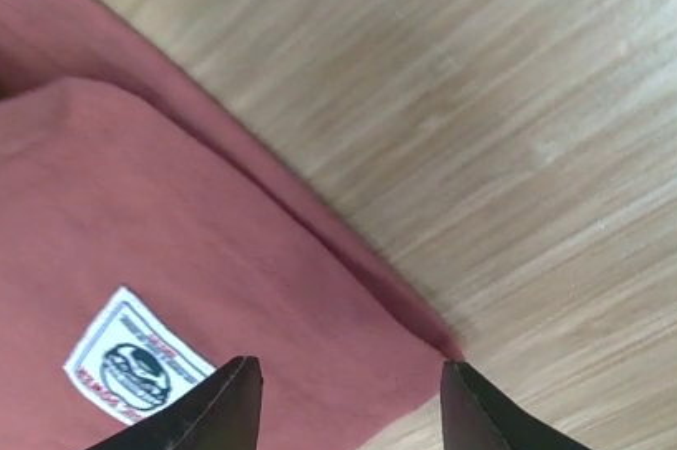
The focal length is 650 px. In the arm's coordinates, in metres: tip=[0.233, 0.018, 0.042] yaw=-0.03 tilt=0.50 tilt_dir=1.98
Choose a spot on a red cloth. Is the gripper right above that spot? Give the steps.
Red cloth: at (27, 164)
Spot straight below the gripper: (372, 320)
Gap right in the picture ≈ -0.096 m
Gap up in the picture ≈ 0.037 m
Picture right, in the arm's axes = (cos(yaw), sin(yaw)) = (cos(-0.03), sin(-0.03)) = (1.000, -0.030)
Picture up, in the arm's axes = (-sin(yaw), cos(yaw)) = (0.030, 1.000)
Move = gap right × picture right + gap up × picture up = -0.096 × (1.000, -0.030) + 0.037 × (0.030, 1.000) = (-0.095, 0.040) m
New position = tip + move = (0.233, 0.018) + (-0.095, 0.040) = (0.138, 0.058) m
Length of the move = √((-0.095)² + 0.040²) = 0.103 m
Lined up (within 0.02 m)? 0.103 ≥ 0.02, so no
